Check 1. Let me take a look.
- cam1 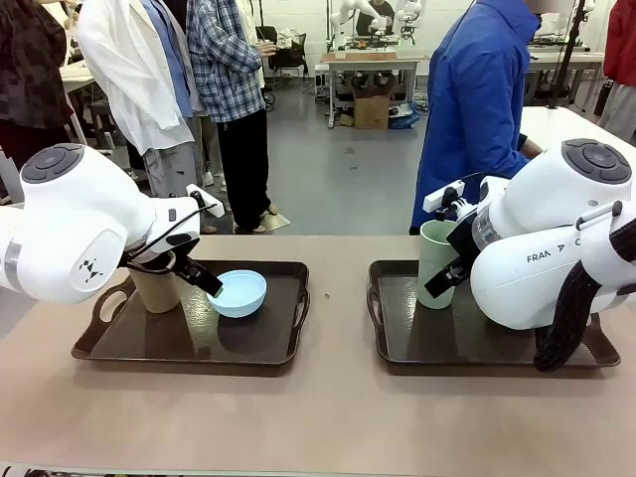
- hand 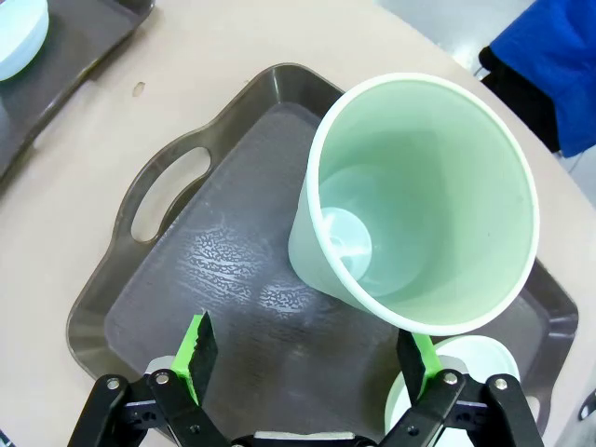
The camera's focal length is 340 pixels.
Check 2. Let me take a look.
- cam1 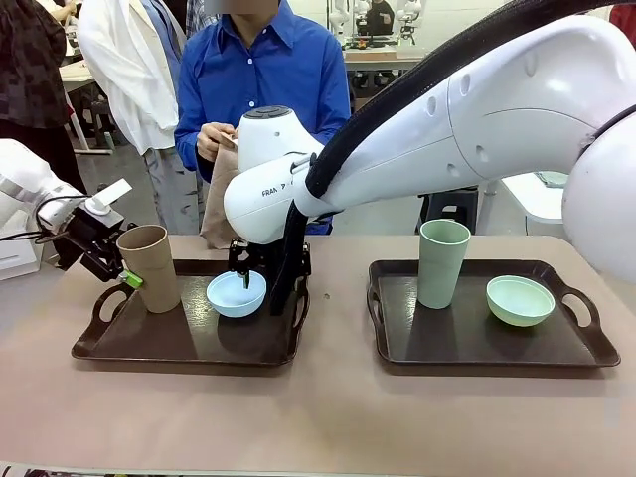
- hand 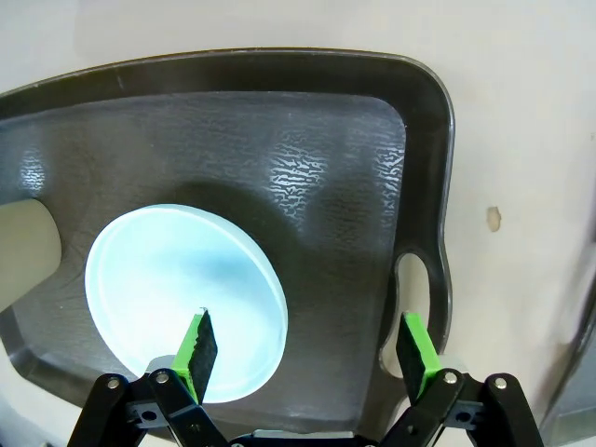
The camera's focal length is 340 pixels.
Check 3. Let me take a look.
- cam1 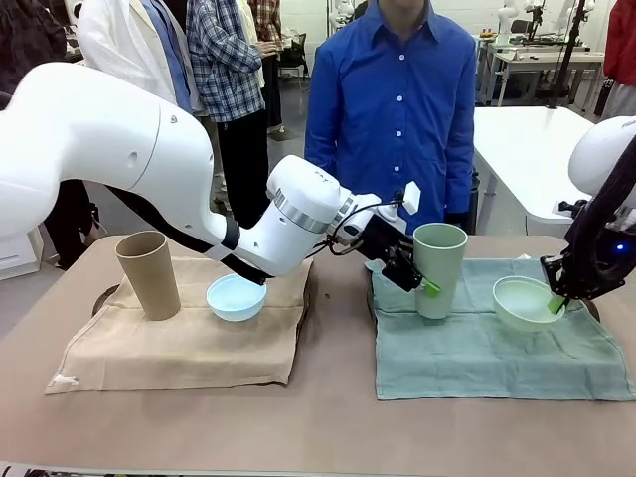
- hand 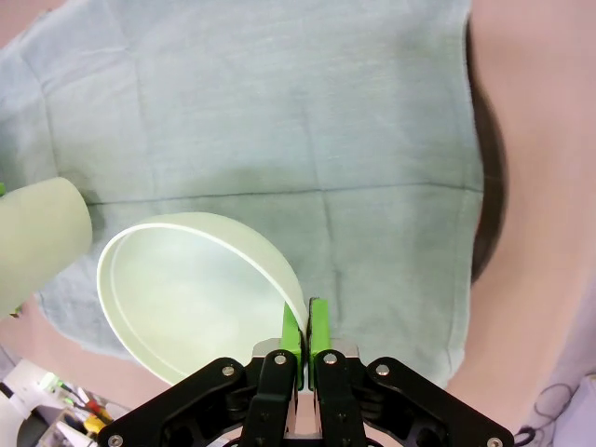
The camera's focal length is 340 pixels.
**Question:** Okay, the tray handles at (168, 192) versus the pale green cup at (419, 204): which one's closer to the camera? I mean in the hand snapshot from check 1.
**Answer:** the pale green cup

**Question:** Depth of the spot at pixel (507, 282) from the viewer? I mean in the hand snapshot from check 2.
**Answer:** approx. 193 mm

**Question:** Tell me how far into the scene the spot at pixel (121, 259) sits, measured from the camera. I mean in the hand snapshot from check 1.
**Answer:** approx. 223 mm

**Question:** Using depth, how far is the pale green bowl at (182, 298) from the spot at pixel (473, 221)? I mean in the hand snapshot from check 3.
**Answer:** approx. 157 mm

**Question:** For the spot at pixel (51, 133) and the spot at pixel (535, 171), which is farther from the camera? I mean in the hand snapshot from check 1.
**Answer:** the spot at pixel (535, 171)

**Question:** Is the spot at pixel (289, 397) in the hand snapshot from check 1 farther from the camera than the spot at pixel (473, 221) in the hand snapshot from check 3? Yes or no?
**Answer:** yes

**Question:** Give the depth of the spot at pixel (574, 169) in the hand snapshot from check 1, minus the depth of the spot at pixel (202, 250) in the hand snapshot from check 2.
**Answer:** 1294 mm

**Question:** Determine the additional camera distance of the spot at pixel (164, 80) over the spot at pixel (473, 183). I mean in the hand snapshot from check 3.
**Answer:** approx. 29 mm

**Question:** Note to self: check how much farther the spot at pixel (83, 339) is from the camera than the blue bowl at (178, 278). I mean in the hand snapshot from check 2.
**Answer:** approx. 82 mm

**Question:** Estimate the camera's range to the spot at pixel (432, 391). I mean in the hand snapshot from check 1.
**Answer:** approx. 87 mm

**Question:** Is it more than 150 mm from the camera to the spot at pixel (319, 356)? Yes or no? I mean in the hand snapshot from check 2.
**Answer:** yes

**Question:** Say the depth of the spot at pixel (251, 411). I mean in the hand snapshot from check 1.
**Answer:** approx. 230 mm

